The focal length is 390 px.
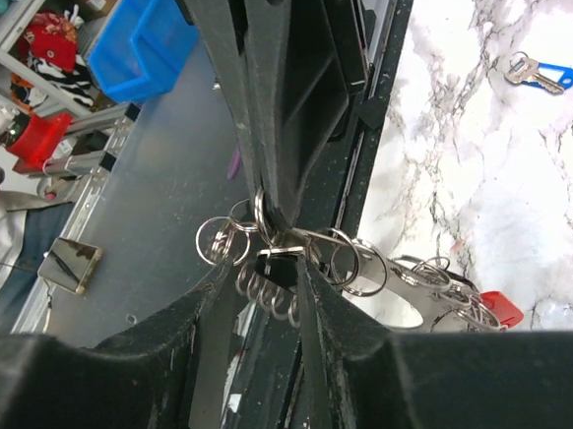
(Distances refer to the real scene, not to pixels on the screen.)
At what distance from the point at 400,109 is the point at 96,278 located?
0.49m

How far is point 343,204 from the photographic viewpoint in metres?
0.40

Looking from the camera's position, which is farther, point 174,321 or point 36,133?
point 36,133

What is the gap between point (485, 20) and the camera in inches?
15.60

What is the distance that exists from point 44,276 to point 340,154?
557 millimetres

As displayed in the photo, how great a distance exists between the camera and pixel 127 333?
0.265 ft

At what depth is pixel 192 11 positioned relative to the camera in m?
0.14

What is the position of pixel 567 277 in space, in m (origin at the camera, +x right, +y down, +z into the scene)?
(0.190, 0.043, 0.260)

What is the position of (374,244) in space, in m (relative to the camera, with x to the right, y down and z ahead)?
(0.080, 0.027, 0.353)

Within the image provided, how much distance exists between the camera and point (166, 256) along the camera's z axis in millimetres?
514

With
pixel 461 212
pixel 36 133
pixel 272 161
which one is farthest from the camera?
pixel 36 133

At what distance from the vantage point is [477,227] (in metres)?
0.31

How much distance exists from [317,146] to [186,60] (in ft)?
2.21

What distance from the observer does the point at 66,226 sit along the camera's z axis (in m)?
0.73

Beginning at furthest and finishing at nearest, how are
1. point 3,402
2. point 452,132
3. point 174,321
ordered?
point 452,132 > point 174,321 > point 3,402

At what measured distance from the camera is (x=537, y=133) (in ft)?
1.03

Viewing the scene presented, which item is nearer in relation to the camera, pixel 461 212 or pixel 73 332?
pixel 461 212

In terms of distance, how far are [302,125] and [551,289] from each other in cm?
21.9

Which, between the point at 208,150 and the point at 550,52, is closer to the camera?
the point at 550,52

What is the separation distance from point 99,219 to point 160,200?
16.2cm

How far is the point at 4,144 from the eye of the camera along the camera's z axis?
872 mm

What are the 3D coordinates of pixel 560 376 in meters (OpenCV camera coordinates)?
(0.023, 0.013, 0.032)

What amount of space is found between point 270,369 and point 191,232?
221mm
